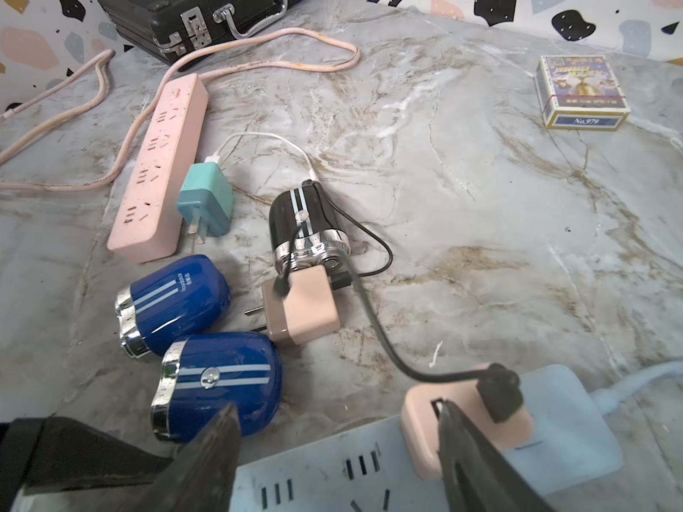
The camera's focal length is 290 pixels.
Q1. To extend this photo's scene beyond the pale power strip, continuing away from the gripper, should I add canvas on the left or right edge? Answer in JSON.
A1. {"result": "left"}

Q2. Would shoving the pale power strip rightward bring it closer to the middle of the picture? Answer in JSON.
A2. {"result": "yes"}

Q3. From the camera's perspective, if the gripper moves sideways to knock the teal charger aside, is the gripper side farthest from the teal charger its left or right? Answer in JSON.
A3. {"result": "right"}

Q4. To get rid of the teal charger with a single half-width crop, which side should I cut away, right or left? Answer in JSON.
A4. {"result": "left"}

